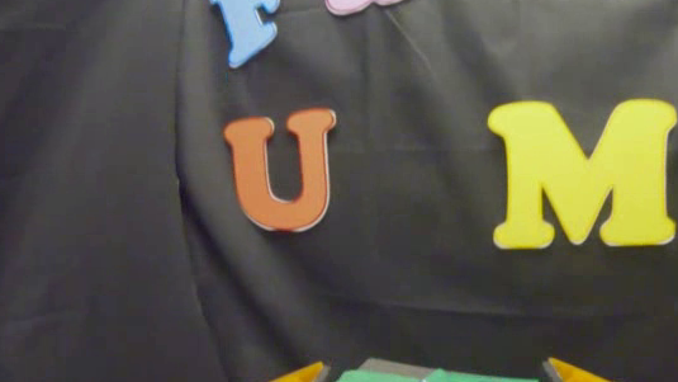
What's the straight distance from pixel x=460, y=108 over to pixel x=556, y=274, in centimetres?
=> 45.2 cm
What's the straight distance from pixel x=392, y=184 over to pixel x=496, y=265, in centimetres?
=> 30.6 cm
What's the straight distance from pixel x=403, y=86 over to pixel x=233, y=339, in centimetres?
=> 98.1 cm
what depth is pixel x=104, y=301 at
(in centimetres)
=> 86.2 cm
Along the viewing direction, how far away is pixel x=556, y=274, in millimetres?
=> 748 mm
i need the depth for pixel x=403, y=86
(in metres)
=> 0.858 m
